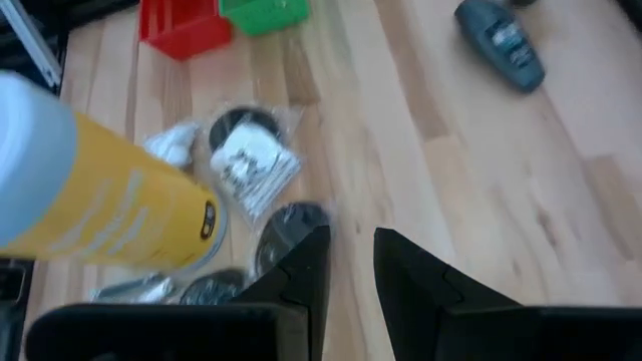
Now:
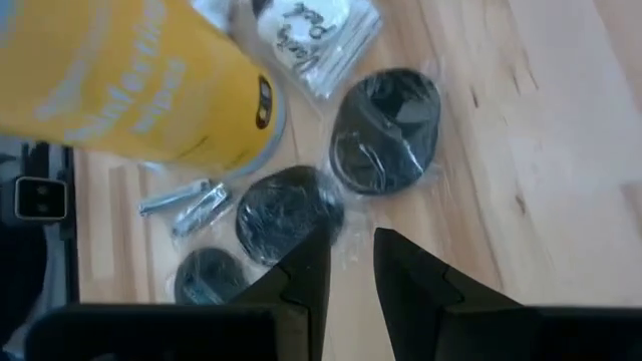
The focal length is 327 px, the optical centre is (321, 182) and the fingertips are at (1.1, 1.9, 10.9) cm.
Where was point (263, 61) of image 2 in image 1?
[212, 187]
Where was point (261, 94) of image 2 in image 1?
[206, 215]
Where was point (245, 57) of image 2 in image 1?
[197, 189]
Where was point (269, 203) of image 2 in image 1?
[206, 296]
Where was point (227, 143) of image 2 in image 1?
[176, 251]
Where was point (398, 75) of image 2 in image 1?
[307, 207]
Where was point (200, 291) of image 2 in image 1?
out of view
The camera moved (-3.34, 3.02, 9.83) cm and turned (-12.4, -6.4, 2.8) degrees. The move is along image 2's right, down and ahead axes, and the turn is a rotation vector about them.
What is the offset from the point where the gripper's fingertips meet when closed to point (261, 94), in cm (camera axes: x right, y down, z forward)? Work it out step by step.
Same point in image 1: (206, 215)
Lens distortion: small
Without the rotation = (206, 215) rotated by (12.4, 6.4, -2.8) degrees = (246, 149)
Parallax in y = 149 − 94 = 55 px
Pixels from centre = 149 − 182 = -33 px
Depth = (focal length × move down − pixels from centre × move ahead) / parallax = (327 × 3.02 − (-33) × 9.83) / 55 = (987.54 − (-324.39)) / 55 = 1311.93 / 55 = 23.9 cm
Right of the camera = (x − centre x) × depth / focal length = (261 − 321) × 23.9 / 327 = -4.4 cm
Down from the camera = (y − centre y) × depth / focal length = (94 − 182) × 23.9 / 327 = -6.4 cm
From the fingertips = (right, down, depth) − fingertips = (-4.4, -6.4, 23.9) − (1.1, 1.9, 10.9) = (-5.5, -8.3, 13.0) cm
Between the fingers? no
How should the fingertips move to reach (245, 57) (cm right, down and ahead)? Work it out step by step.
Same point in image 1: (197, 189)
Lens distortion: small
Without the rotation = (197, 189) rotated by (12.4, 6.4, -2.8) degrees = (234, 124)
Parallax in y = 124 − 57 = 67 px
Pixels from centre = 124 − 182 = -58 px
Depth = (focal length × move down − pixels from centre × move ahead) / parallax = (327 × 3.02 − (-58) × 9.83) / 67 = (987.54 − (-570.14)) / 67 = 1557.68 / 67 = 23.2 cm
Right of the camera = (x − centre x) × depth / focal length = (245 − 321) × 23.2 / 327 = -5.4 cm
Down from the camera = (y − centre y) × depth / focal length = (57 − 182) × 23.2 / 327 = -8.9 cm
From the fingertips = (right, down, depth) − fingertips = (-5.4, -8.9, 23.2) − (1.1, 1.9, 10.9) = (-6.5, -10.8, 12.3) cm
Between the fingers? no
